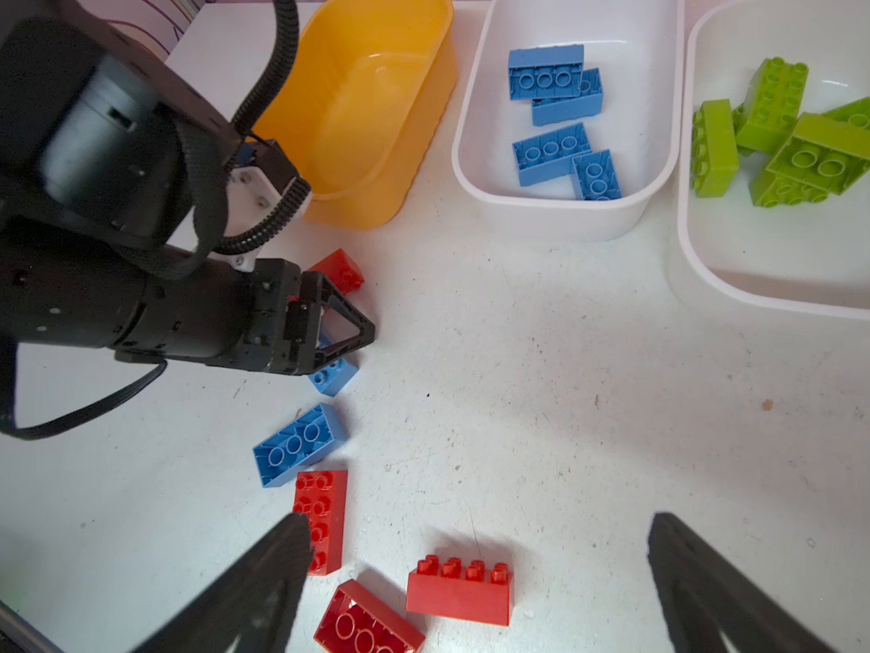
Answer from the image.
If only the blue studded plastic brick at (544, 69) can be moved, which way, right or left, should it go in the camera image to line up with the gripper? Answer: left
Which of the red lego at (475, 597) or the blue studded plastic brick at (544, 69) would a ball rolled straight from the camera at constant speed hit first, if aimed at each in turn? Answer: the red lego
